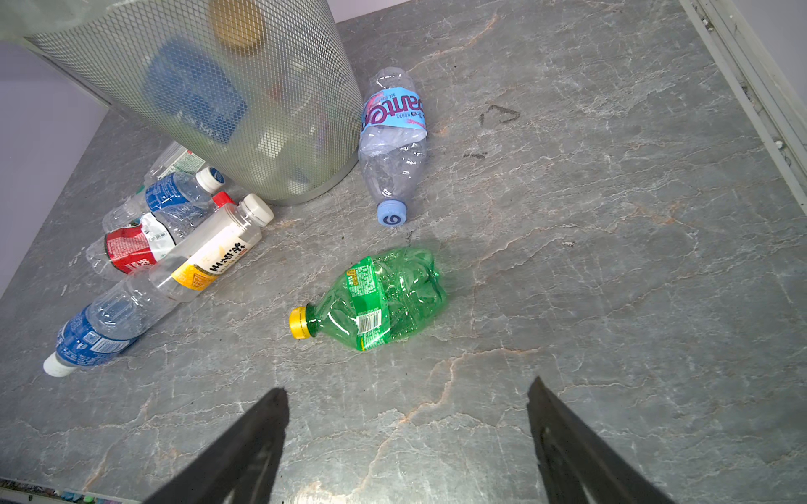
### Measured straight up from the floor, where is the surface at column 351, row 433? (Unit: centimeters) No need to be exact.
0

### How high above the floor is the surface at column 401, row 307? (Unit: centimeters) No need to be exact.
4

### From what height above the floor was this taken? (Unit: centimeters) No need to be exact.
29

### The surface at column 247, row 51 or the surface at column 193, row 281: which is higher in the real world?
surface at column 247, row 51

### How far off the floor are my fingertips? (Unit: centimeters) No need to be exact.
19

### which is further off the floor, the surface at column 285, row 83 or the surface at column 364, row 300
surface at column 285, row 83

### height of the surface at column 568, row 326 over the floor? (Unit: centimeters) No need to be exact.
0

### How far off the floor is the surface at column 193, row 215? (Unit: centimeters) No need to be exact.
4

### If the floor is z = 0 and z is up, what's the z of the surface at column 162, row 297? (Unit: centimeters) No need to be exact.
5

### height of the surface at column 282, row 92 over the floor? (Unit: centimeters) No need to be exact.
14

